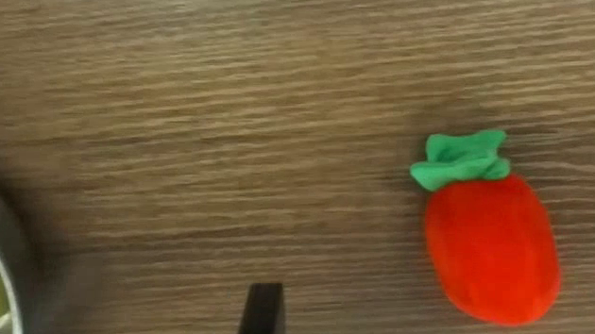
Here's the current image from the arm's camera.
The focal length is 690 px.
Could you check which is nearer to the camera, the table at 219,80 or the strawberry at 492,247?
strawberry
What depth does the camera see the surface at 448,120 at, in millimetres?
269
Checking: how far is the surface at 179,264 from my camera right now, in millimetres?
289
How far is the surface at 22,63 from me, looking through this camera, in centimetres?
27.7
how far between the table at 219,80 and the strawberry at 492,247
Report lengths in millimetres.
120
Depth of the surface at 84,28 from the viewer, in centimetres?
27.3
